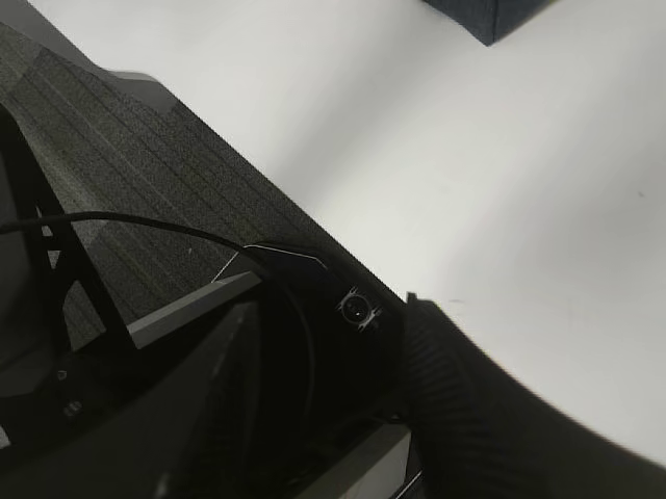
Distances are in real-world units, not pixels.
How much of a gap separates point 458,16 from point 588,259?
0.175 m

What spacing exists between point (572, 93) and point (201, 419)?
322 millimetres

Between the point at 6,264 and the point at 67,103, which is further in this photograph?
the point at 67,103

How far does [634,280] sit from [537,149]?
9.6 cm

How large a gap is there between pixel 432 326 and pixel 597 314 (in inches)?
9.54

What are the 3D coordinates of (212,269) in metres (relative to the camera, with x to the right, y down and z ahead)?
(-0.306, 0.098, 1.273)

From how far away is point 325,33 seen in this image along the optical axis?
1.251 feet

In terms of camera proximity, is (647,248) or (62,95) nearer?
(647,248)

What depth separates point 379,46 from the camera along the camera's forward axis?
36.7 centimetres

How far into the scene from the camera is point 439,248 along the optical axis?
0.333 m

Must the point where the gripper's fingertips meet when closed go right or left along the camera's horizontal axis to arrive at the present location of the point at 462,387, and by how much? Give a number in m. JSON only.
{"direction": "right", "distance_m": 0.021}

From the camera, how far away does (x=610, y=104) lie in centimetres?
31.6

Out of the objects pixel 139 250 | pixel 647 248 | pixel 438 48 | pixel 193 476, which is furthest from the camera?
pixel 139 250

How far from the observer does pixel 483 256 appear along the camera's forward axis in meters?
0.325

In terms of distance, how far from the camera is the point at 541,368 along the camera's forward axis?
306 millimetres

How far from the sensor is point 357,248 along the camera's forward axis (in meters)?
0.349

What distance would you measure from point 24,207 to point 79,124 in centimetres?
116.6

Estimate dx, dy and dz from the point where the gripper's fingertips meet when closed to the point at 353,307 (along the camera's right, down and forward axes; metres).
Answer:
(0.037, 0.128, 0.898)

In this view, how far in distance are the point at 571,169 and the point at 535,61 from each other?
75 mm

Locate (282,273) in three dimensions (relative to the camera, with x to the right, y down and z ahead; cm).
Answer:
(-11.5, 9.4, 110.3)

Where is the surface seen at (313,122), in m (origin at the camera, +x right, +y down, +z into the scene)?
(-0.016, -0.079, 0.373)

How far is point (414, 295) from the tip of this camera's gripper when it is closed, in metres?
0.218

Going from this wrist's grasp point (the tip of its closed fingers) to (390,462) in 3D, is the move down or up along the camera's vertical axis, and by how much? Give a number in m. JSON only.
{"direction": "down", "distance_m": 0.380}

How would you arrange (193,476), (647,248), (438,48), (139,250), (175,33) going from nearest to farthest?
(193,476)
(647,248)
(438,48)
(175,33)
(139,250)

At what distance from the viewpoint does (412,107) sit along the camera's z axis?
13.89 inches

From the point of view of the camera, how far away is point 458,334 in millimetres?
100

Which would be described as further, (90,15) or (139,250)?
(139,250)
